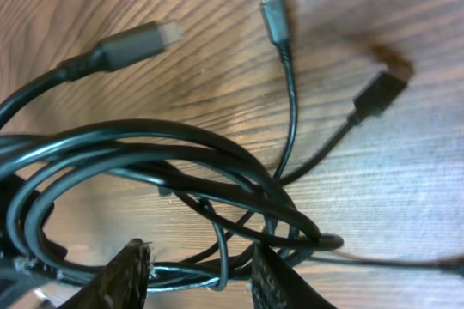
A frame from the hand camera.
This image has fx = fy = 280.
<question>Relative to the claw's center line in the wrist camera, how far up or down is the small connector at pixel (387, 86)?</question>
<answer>4.1 cm up</answer>
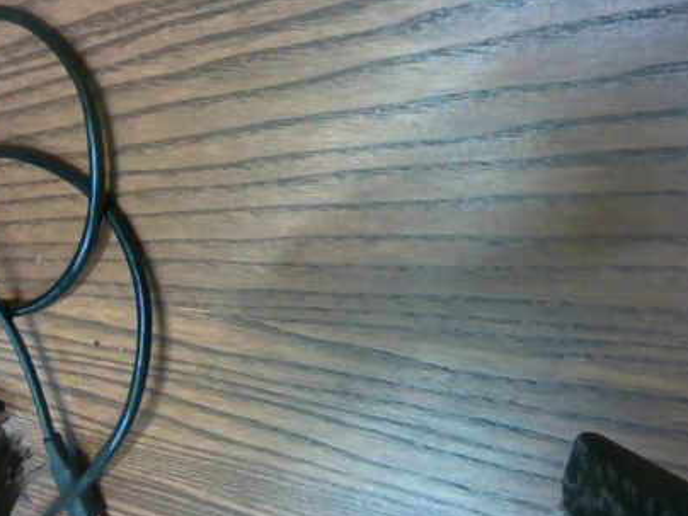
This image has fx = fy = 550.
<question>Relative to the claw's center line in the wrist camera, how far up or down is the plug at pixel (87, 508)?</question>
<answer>11.2 cm down</answer>
